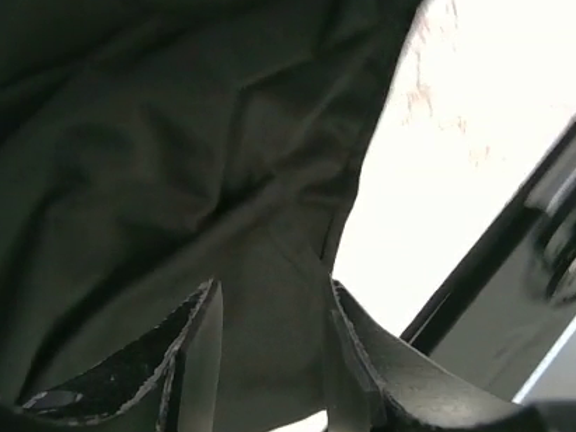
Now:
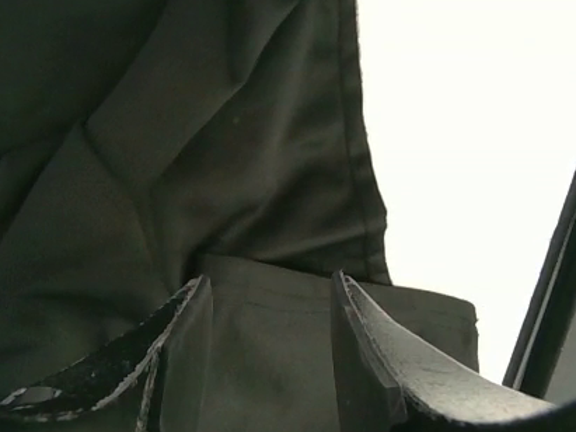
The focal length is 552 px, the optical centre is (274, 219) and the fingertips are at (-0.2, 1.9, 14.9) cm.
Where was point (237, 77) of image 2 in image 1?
[317, 50]
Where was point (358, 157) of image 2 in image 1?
[357, 151]
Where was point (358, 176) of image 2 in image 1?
[351, 162]
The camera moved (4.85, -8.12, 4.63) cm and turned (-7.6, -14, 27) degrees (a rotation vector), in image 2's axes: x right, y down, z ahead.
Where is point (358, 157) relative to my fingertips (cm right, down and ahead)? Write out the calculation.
In image 1: (357, 151)
Lens distortion: small
With the camera's turn undone = (357, 151) rotated by (7.6, 14, -27) degrees = (440, 4)
Parallax in y = 4 - 157 = -153 px
Pixels from centre = 4 - 219 = -215 px
Depth = (focal length · move down - pixels from centre · move ahead) / parallax = (552 · (-8.12) - (-215) · 4.63) / (-153) = (-4482.24 - (-995.45)) / (-153) = -3486.79 / (-153) = 22.8 cm
Right of the camera = (x - centre x) · depth / focal length = (358 - 274) · 22.8 / 552 = 3.5 cm
Down from the camera = (y - centre y) · depth / focal length = (157 - 219) · 22.8 / 552 = -2.6 cm
Offset = (right, down, depth) - fingertips = (3.5, -2.6, 22.8) - (-0.2, 1.9, 14.9) = (3.7, -4.5, 7.9) cm
Between the fingers? no
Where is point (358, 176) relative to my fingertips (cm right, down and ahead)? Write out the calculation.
In image 1: (351, 162)
Lens distortion: small
With the camera's turn undone = (351, 162) rotated by (7.6, 14, -27) degrees = (439, 18)
Parallax in y = 18 - 176 = -158 px
Pixels from centre = 18 - 219 = -201 px
Depth = (focal length · move down - pixels from centre · move ahead) / parallax = (552 · (-8.12) - (-201) · 4.63) / (-158) = (-4482.24 - (-930.63)) / (-158) = -3551.61 / (-158) = 22.5 cm
Right of the camera = (x - centre x) · depth / focal length = (358 - 274) · 22.5 / 552 = 3.4 cm
Down from the camera = (y - centre y) · depth / focal length = (176 - 219) · 22.5 / 552 = -1.8 cm
Offset = (right, down, depth) - fingertips = (3.4, -1.8, 22.5) - (-0.2, 1.9, 14.9) = (3.6, -3.7, 7.6) cm
Between the fingers? no
